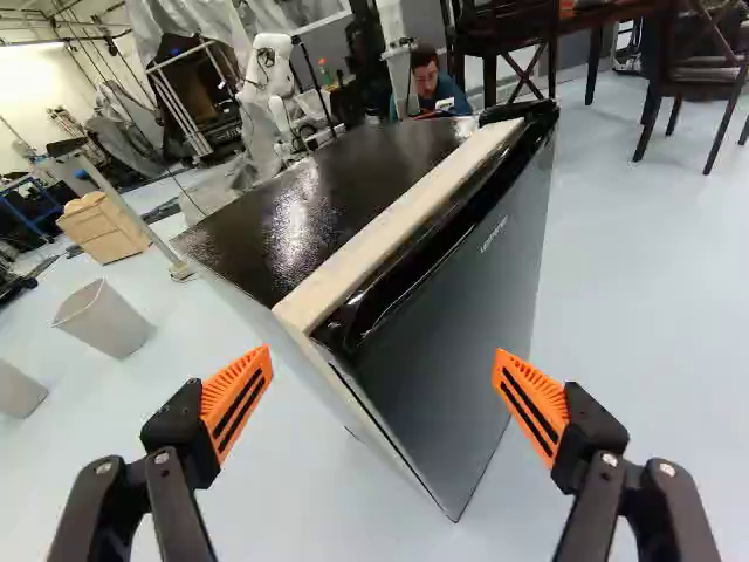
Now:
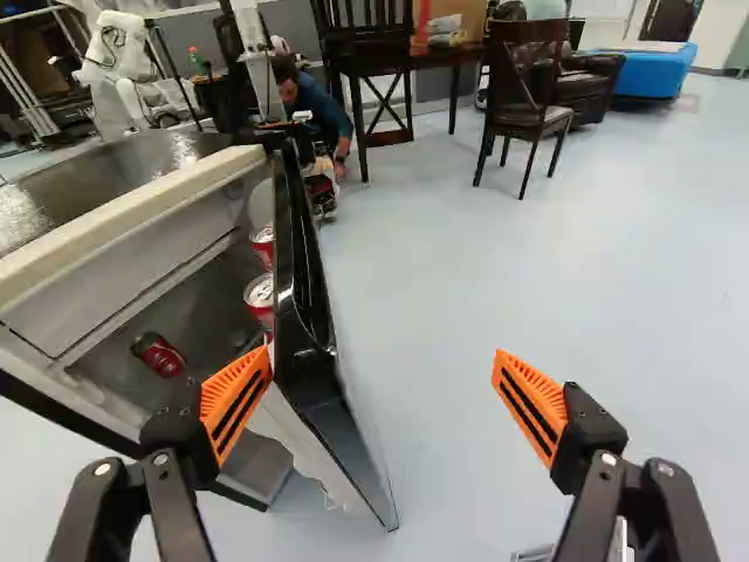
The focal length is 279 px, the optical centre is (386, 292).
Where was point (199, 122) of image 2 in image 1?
[334, 128]
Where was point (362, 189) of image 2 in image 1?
hidden
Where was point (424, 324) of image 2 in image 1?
[599, 328]
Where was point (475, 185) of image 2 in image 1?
[637, 160]
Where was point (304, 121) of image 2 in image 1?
[448, 108]
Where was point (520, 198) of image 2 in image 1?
[705, 171]
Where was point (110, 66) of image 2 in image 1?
[264, 85]
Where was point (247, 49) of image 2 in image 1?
[389, 46]
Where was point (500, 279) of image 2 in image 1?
[699, 275]
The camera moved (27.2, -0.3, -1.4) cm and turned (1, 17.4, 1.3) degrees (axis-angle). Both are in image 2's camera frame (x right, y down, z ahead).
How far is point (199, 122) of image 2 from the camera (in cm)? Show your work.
In image 1: (334, 128)
Lens distortion: small
Without the rotation = (334, 128) rotated by (-1, -17.4, -1.3) degrees = (235, 119)
Disparity in x = 235 − 199 = 36 px
Pixels from centre = 235 − 386 = -151 px
Depth = (focal length × move right − pixels from centre × move ahead) ÷ disparity = (279 × 27.2 − (-151) × (-1.4)) ÷ 36 = (7588.8 − 211.4) ÷ 36 = 7377.4 ÷ 36 = 204.9 cm
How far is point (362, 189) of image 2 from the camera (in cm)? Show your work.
In image 1: hidden, so can't triangulate
Depth by eye ≈ 216.5 cm
